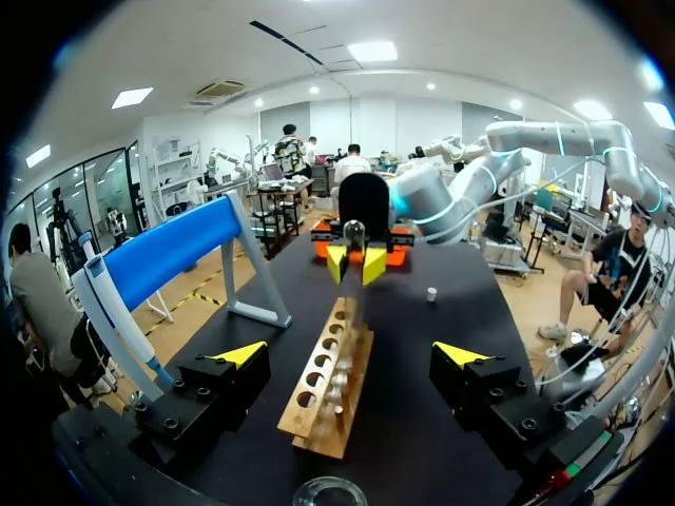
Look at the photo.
(1) Distance from camera to the test tube at (x=355, y=233): does it exceed 0.13 m?
(1) Yes (2) No
Solution: (1) Yes
(2) Let me know the depth of the wooden rack at (x=328, y=393).
(1) 1.16 m (2) 0.24 m (3) 0.41 m (4) 0.69 m
Solution: (2) 0.24 m
(3) Which is the closer of the two, the spot at (x=223, y=156) or the spot at (x=456, y=317)?
(1) the spot at (x=456, y=317) (2) the spot at (x=223, y=156)
Solution: (1) the spot at (x=456, y=317)
(4) I need to know if the spot at (x=454, y=100) is closer than 9 m to the camera.
(1) No (2) Yes
Solution: (2) Yes
(5) What distance is the spot at (x=267, y=128) from the camera at?
(1) 5.13 m (2) 2.63 m
Solution: (1) 5.13 m
(6) Distance of the wooden rack at (x=328, y=393) relative to the test tube at (x=355, y=233)?
(1) 0.31 m (2) 0.50 m (3) 0.12 m (4) 0.19 m
Solution: (4) 0.19 m
(7) Estimate, in the real 3D scene, the distance from the spot at (x=267, y=128) to the spot at (x=165, y=291).
(1) 1.70 m (2) 5.31 m (3) 3.01 m
Solution: (2) 5.31 m
